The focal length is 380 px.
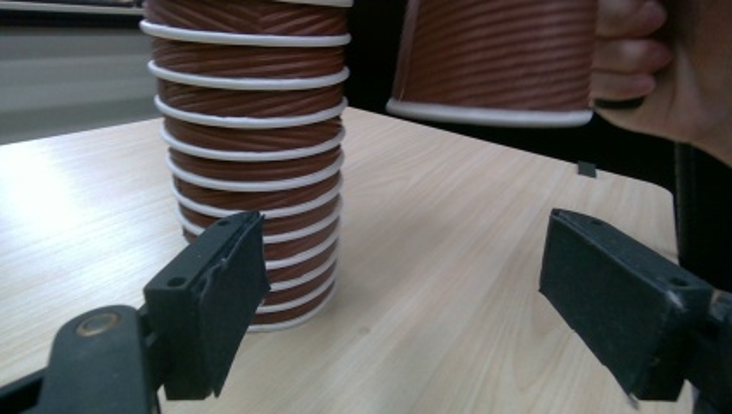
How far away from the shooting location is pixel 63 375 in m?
0.052

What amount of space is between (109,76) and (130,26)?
196mm

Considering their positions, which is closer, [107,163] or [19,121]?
[107,163]

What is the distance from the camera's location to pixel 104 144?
0.419m

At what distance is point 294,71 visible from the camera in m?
0.147

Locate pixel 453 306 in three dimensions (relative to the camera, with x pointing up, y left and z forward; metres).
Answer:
(-0.060, -0.053, 0.228)

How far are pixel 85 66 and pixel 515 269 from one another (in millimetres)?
1581

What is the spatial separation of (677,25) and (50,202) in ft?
1.416

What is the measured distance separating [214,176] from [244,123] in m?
0.029

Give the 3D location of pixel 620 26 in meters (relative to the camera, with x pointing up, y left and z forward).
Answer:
(0.087, -0.123, 0.179)

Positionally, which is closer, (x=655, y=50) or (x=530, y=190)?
(x=655, y=50)

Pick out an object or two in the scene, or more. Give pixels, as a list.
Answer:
- held cup (496, 61)

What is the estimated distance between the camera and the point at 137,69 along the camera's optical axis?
4.638 ft

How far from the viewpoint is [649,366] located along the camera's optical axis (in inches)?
2.65

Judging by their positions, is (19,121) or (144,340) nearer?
(144,340)

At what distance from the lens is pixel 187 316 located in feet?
0.214

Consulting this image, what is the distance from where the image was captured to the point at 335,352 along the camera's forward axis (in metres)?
0.191

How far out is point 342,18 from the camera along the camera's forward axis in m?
0.161
